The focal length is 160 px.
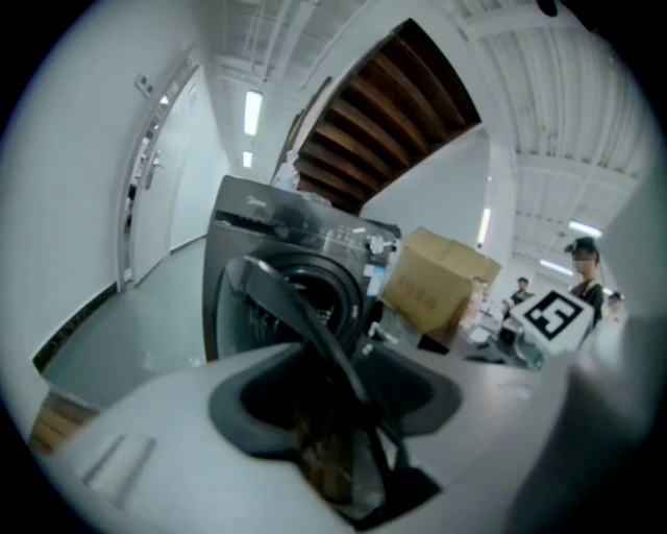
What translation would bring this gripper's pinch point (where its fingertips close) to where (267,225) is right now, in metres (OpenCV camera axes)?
(-0.178, -0.158, 0.260)

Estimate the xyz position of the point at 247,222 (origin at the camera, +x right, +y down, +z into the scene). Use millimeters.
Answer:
(-215, -111, 351)

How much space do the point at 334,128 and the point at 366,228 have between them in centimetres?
150.3

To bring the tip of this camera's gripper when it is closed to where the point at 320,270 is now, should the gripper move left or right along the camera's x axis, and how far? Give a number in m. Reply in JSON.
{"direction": "left", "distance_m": 0.050}

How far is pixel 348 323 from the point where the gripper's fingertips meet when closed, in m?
0.501

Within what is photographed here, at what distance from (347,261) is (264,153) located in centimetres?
420.9

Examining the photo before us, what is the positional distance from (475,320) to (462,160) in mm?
1647

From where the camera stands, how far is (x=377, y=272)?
1.852 ft

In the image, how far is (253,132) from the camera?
6.641ft

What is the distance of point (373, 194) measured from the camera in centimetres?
217.8

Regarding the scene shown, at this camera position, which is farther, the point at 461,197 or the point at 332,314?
the point at 461,197

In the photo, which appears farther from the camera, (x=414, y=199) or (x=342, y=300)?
(x=414, y=199)

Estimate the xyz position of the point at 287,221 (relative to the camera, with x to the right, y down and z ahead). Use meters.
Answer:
(-0.123, -0.118, 0.386)

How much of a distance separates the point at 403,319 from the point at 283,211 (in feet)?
3.301

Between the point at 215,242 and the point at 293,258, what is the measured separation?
0.674 ft

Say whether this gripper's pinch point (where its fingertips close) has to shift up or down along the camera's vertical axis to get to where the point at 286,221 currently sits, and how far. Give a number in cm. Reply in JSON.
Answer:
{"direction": "up", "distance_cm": 17.1}

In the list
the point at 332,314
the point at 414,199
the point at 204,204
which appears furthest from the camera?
the point at 204,204

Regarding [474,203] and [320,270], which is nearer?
[320,270]

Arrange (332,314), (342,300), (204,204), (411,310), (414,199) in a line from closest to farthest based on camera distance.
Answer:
1. (342,300)
2. (332,314)
3. (411,310)
4. (414,199)
5. (204,204)

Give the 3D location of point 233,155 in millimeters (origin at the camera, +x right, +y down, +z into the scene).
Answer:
(-2564, -2844, 3088)

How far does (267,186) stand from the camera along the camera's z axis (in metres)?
0.350

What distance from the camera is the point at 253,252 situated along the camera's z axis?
1.220 feet

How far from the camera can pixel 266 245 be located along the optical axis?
379mm

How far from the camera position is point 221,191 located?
0.311m

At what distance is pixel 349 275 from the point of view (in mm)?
509

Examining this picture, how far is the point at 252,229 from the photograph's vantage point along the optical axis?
359 mm

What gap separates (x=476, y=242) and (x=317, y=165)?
6.373 ft
